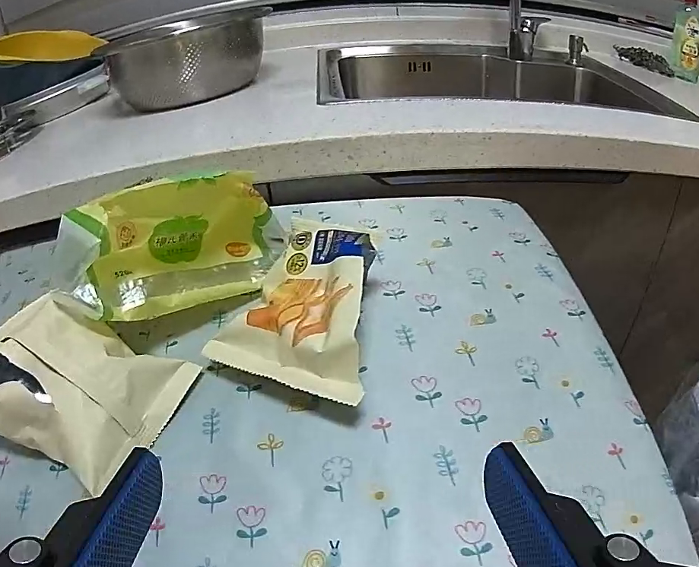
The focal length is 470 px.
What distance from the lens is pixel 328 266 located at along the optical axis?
11.69 inches

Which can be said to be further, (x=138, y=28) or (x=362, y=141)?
(x=138, y=28)

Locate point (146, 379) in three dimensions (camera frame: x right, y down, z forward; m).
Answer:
(-0.123, 0.057, 0.263)

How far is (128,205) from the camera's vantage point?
0.26 m

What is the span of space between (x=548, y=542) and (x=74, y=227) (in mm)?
292

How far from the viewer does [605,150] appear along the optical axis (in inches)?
17.50

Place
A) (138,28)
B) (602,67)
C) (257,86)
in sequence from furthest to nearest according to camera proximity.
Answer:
(138,28) > (602,67) > (257,86)

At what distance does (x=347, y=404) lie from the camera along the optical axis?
26.8 centimetres

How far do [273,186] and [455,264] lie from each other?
21.0 cm

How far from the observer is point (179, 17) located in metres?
0.85

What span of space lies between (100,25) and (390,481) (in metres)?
1.08

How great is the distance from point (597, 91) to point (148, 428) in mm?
927

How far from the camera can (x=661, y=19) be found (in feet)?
2.85

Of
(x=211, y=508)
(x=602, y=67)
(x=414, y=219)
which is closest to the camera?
(x=211, y=508)

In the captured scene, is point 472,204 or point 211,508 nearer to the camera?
point 211,508

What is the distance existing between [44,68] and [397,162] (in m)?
0.67

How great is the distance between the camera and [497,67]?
0.83 metres

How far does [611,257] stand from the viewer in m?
0.55

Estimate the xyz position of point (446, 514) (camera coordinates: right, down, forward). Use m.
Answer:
(0.049, 0.112, 0.208)

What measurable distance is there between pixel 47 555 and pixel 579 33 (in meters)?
1.17

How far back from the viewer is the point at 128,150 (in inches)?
18.85

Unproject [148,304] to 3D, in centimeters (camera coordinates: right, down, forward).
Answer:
(-13.2, 1.2, 29.1)

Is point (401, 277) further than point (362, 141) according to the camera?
No
